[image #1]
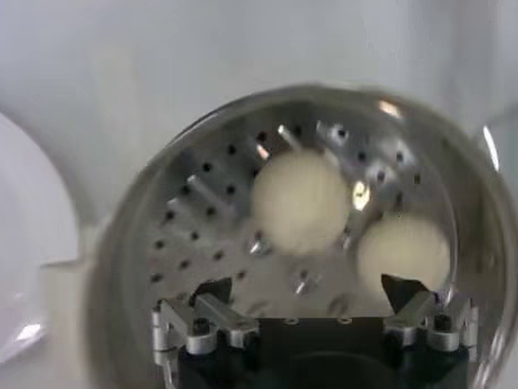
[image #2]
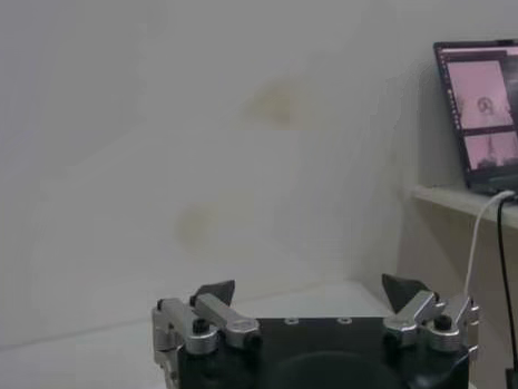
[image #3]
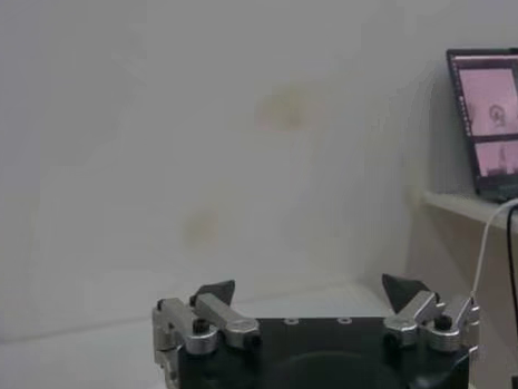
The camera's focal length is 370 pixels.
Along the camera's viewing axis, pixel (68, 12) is 0.53 m out.
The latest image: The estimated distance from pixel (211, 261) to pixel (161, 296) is 0.10 m.
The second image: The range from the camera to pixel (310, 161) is 0.63 m.
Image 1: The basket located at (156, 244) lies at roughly 0.29 m from the camera.
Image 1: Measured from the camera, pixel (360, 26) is 0.41 m away.
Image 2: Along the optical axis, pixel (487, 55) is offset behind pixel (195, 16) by 0.08 m.
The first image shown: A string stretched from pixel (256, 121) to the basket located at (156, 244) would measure 0.12 m.
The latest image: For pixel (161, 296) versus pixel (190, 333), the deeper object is pixel (161, 296).
